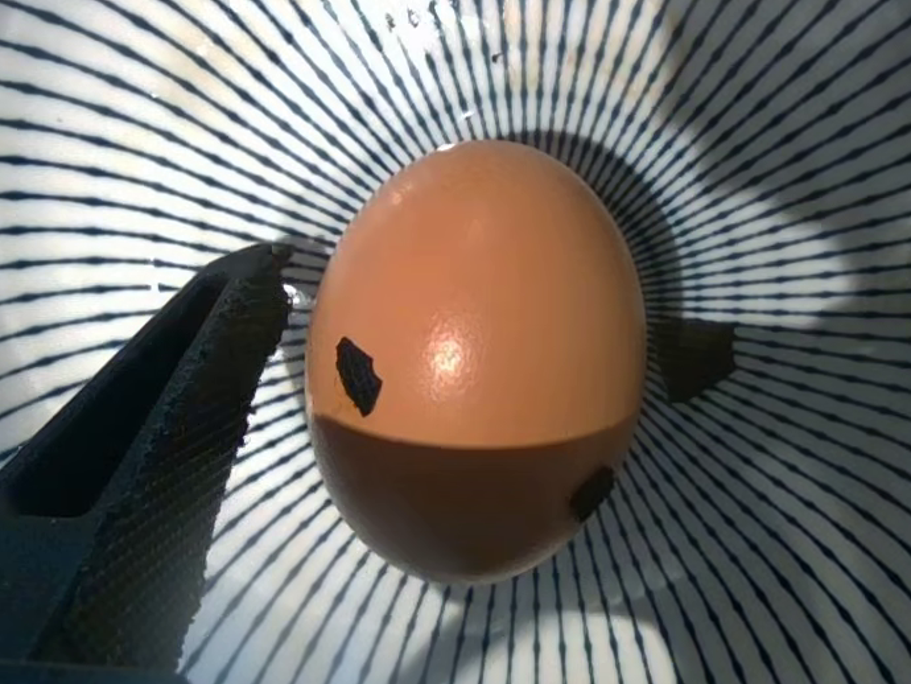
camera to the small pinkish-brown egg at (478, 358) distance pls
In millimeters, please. 87 millimeters.
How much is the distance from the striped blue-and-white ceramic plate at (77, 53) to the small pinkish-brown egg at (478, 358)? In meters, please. Roughly 0.072 meters.
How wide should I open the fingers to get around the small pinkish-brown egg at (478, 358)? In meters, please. That'd be about 0.038 meters.
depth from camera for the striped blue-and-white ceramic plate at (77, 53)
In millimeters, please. 111 millimeters from the camera.
